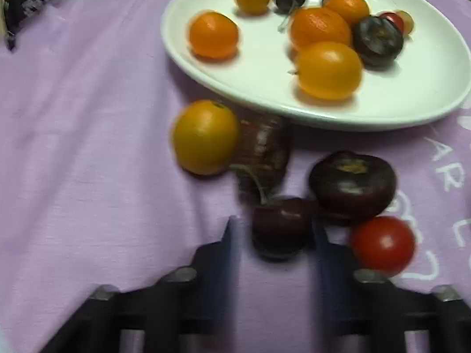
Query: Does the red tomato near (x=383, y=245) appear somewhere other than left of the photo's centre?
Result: Yes
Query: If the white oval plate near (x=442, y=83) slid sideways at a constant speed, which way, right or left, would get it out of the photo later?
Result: Left
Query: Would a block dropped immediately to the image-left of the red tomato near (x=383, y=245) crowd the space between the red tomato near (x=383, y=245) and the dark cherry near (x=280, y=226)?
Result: Yes
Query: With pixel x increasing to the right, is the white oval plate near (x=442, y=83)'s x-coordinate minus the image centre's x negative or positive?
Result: Positive
